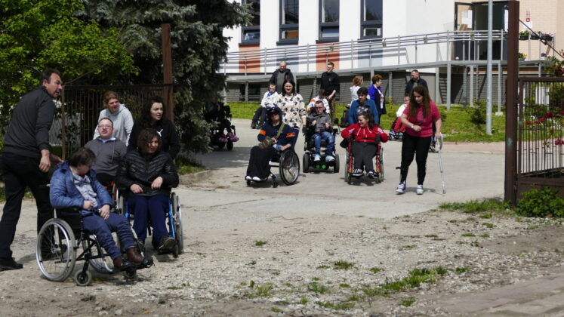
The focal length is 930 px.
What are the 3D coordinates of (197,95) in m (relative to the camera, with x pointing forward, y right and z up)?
(18.83, -1.70, 1.27)

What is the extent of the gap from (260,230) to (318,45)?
24.0 m

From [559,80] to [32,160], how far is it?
6.93 meters

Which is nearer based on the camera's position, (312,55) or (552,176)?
(552,176)

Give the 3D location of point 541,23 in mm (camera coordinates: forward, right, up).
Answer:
(34812, 9679, 5022)

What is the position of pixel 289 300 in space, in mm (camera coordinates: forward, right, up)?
(8039, 65, -1218)

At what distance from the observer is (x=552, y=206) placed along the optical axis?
12.4m

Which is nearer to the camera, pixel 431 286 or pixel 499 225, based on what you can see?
pixel 431 286

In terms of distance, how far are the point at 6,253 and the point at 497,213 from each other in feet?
22.0

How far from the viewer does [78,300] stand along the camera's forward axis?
8141 millimetres

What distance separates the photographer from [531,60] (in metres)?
33.5

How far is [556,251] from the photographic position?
1020 cm

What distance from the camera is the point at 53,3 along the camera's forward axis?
589 inches

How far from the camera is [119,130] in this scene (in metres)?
12.8

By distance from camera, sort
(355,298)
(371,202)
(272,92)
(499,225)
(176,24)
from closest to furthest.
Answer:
(355,298) < (499,225) < (371,202) < (176,24) < (272,92)

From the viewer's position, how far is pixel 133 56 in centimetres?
1791

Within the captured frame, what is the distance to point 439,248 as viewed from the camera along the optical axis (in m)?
10.3

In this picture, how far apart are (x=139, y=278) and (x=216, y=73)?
1066 cm

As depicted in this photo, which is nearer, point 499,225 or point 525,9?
point 499,225

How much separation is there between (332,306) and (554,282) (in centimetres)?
222

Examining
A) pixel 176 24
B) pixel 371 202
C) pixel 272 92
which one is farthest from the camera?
pixel 272 92

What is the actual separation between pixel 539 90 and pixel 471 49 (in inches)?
838

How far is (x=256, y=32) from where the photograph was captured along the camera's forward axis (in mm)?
37750
